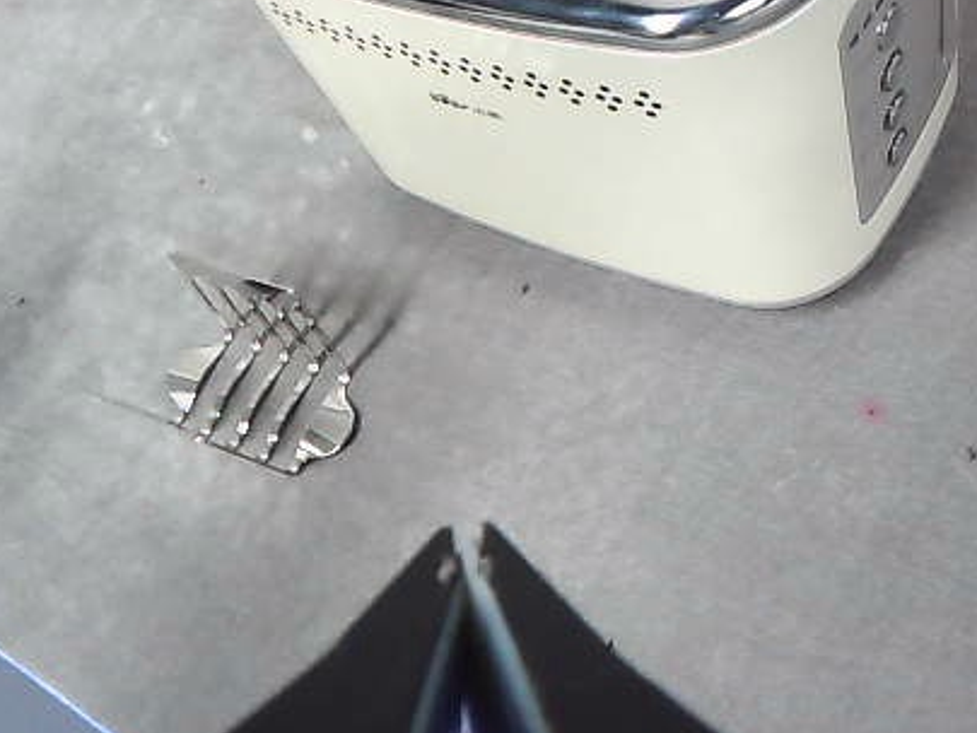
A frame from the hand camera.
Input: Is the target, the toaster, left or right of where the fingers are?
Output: right
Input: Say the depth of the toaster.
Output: about 32.6 cm
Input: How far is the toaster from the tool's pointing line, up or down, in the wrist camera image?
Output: up 2.1 cm
